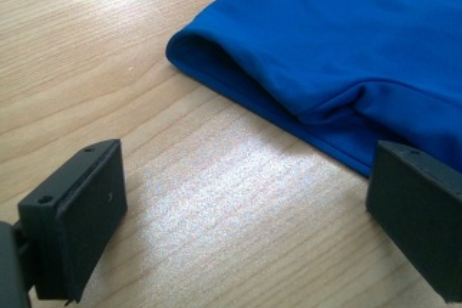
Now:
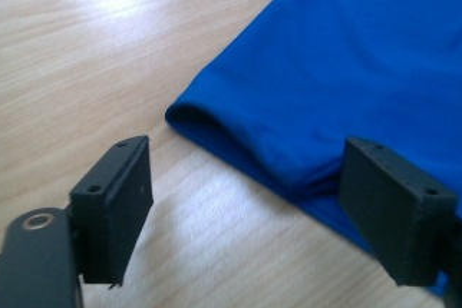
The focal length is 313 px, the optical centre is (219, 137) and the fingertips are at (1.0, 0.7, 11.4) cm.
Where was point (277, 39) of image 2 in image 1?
out of view
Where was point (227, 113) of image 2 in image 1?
[234, 42]
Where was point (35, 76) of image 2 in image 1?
[27, 17]
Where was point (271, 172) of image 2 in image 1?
[280, 100]
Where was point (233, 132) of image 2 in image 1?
[239, 60]
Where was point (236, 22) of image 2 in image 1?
out of view
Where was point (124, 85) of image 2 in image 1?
[123, 25]
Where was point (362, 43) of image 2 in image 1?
out of view
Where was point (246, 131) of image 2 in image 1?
[253, 59]
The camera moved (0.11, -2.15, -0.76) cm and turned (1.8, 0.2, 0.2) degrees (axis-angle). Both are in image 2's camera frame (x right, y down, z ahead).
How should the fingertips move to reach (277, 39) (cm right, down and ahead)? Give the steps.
Same point in image 1: out of view, so can't triangulate
Depth by eye ~ 16.6 cm
Right of the camera = (x - centre x) * depth / focal length = (277 - 219) * 16.6 / 313 = 3.1 cm
Down from the camera = (y - centre y) * depth / focal length = (39 - 137) * 16.6 / 313 = -5.2 cm
From the fingertips = (right, down, depth) - fingertips = (3.1, -5.2, 16.6) - (1.0, 0.7, 11.4) = (2.1, -5.9, 5.2) cm
Between the fingers? no
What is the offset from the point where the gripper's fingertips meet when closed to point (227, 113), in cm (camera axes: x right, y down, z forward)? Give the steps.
Same point in image 1: (234, 42)
Lens distortion: small
Without the rotation = (234, 42) rotated by (-1.8, -0.2, -0.2) degrees = (232, 53)
Shift in y = 53 - 113 = -60 px
Pixels from centre = 53 - 137 = -84 px
Depth = (focal length * move down - pixels from centre * move ahead) / shift = (313 * (-2.15) - (-84) * (-0.76)) / (-60) = (-672.95 - 63.84) / (-60) = -736.79 / (-60) = 12.3 cm
Right of the camera = (x - centre x) * depth / focal length = (227 - 219) * 12.3 / 313 = 0.3 cm
Down from the camera = (y - centre y) * depth / focal length = (113 - 137) * 12.3 / 313 = -0.9 cm
From the fingertips = (right, down, depth) - fingertips = (0.3, -0.9, 12.3) - (1.0, 0.7, 11.4) = (-0.7, -1.6, 0.9) cm
Between the fingers? maybe
